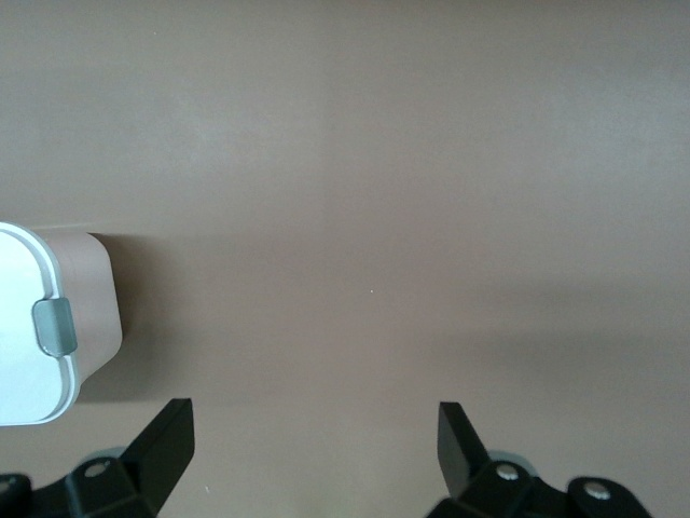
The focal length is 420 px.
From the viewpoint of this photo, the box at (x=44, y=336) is 45 centimetres away.
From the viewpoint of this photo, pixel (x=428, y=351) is 59 centimetres away.
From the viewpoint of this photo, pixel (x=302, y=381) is 61 centimetres away.
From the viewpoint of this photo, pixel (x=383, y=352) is 60 centimetres away.
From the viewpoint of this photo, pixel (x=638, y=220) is 54 centimetres away.
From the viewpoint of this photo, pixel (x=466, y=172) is 55 centimetres away.
